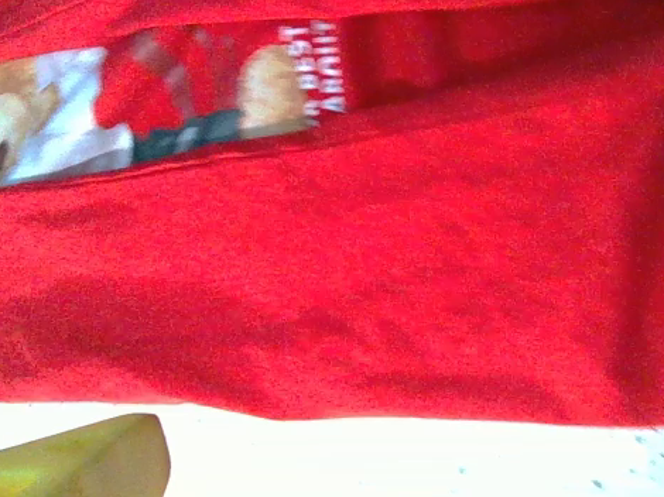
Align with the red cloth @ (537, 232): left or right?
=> Right
